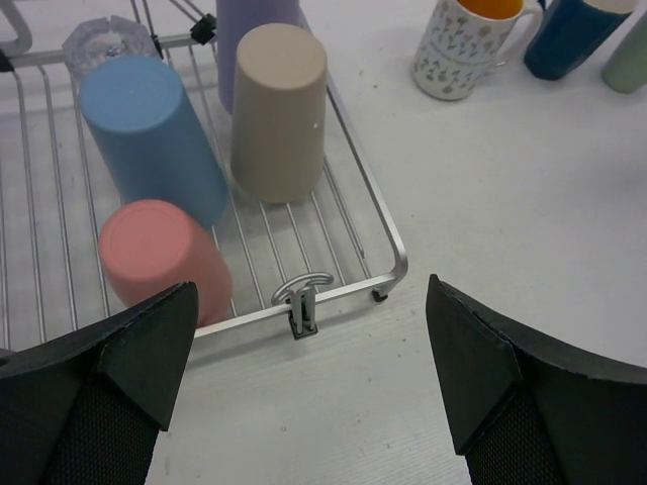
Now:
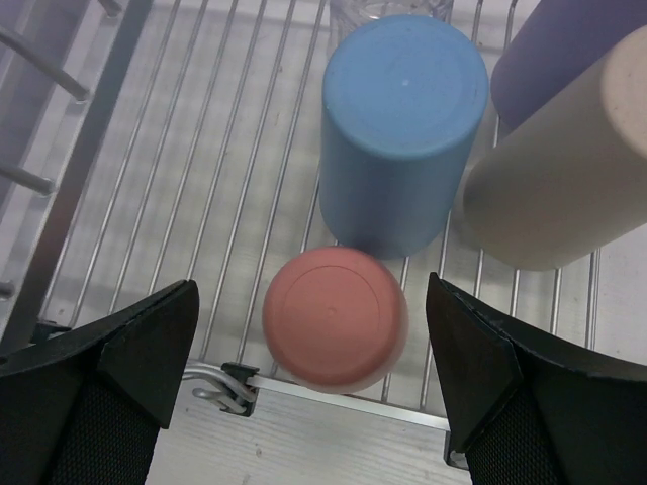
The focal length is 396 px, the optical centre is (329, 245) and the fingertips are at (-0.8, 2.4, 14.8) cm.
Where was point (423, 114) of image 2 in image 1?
[148, 104]
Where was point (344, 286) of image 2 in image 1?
[148, 219]
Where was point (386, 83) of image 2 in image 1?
[120, 96]
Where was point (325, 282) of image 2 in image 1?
[135, 222]
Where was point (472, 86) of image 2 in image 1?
[171, 82]
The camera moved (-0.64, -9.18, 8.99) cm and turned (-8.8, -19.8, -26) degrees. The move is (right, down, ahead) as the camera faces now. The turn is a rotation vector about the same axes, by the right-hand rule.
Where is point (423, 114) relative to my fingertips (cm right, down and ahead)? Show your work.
In image 1: (148, 104)
Lens distortion: small
With the camera's turn undone = (148, 104) rotated by (8.8, 19.8, 26) degrees = (376, 7)
Parallax in y = 7 − 114 = -107 px
Pixels from centre = 7 − 245 = -238 px
Depth = (focal length × move down − pixels from centre × move ahead) ÷ parallax = (396 × (-9.18) − (-238) × 8.99) ÷ (-107) = (-3635.28 − (-2139.62)) ÷ (-107) = -1495.66 ÷ (-107) = 14.0 cm
Right of the camera = (x − centre x) × depth ÷ focal length = (423 − 329) × 14.0 ÷ 396 = 3.3 cm
Down from the camera = (y − centre y) × depth ÷ focal length = (114 − 245) × 14.0 ÷ 396 = -4.6 cm
From the fingertips = (right, down, depth) − fingertips = (3.3, -4.6, 14.0) − (-0.8, 2.4, 14.8) = (4.1, -7.0, -0.8) cm
Between the fingers? no
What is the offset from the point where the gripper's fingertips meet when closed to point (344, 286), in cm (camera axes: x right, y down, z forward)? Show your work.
In image 1: (148, 219)
Lens distortion: small
With the camera's turn undone = (148, 219) rotated by (8.8, 19.8, 26) degrees = (329, 119)
Parallax in y = 119 − 286 = -167 px
Pixels from centre = 119 − 245 = -126 px
Depth = (focal length × move down − pixels from centre × move ahead) ÷ parallax = (396 × (-9.18) − (-126) × 8.99) ÷ (-167) = (-3635.28 − (-1132.74)) ÷ (-167) = -2502.54 ÷ (-167) = 15.0 cm
Right of the camera = (x − centre x) × depth ÷ focal length = (344 − 329) × 15.0 ÷ 396 = 0.6 cm
Down from the camera = (y − centre y) × depth ÷ focal length = (286 − 245) × 15.0 ÷ 396 = 1.6 cm
From the fingertips = (right, down, depth) − fingertips = (0.6, 1.6, 15.0) − (-0.8, 2.4, 14.8) = (1.4, -0.8, 0.2) cm
Between the fingers? maybe
